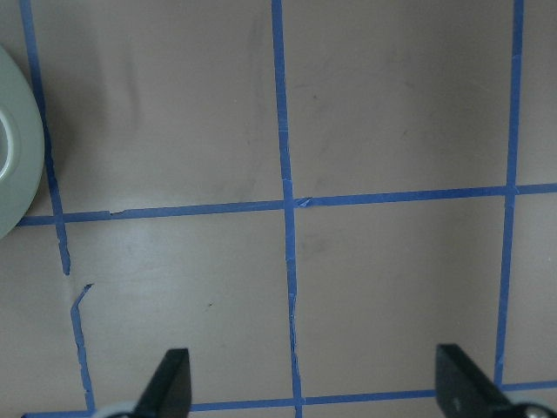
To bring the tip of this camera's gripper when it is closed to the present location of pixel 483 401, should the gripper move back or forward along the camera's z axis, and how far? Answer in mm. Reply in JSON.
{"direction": "back", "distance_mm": 49}

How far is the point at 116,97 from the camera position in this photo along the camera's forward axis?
402 millimetres

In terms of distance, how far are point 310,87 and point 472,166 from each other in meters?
0.189

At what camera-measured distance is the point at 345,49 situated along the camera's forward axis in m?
0.396

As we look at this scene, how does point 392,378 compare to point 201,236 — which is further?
point 392,378

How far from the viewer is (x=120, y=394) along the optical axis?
473 mm

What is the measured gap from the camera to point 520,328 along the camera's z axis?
18.26 inches

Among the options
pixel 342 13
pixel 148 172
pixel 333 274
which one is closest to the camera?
pixel 342 13

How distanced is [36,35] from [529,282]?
1.901ft

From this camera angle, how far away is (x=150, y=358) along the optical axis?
0.464 metres

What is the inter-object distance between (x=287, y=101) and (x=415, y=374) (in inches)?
13.66

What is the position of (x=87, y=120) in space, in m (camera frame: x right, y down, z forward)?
(-0.198, -0.087, 0.406)

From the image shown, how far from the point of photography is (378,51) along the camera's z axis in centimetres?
39.7

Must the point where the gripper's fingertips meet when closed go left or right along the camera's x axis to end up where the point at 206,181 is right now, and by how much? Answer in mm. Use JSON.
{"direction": "left", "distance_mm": 92}

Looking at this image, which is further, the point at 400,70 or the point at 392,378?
the point at 392,378

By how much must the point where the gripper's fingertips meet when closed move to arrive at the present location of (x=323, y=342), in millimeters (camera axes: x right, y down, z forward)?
(35, 97, 304)

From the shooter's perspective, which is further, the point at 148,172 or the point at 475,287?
the point at 475,287

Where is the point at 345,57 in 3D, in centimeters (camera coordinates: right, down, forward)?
(6.1, -14.7, 39.8)

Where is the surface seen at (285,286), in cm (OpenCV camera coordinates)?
(0.1, 9.0, 44.8)

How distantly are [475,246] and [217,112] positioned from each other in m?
0.313

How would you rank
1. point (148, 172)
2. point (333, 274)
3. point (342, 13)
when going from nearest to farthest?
point (342, 13), point (148, 172), point (333, 274)

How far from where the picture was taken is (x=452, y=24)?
0.392 metres

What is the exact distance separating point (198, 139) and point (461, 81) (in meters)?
0.272

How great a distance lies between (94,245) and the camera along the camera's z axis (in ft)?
1.422

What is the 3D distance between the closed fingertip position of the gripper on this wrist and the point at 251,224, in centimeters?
27.9

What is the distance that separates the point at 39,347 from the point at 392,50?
0.502 m

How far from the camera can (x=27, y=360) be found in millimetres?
461
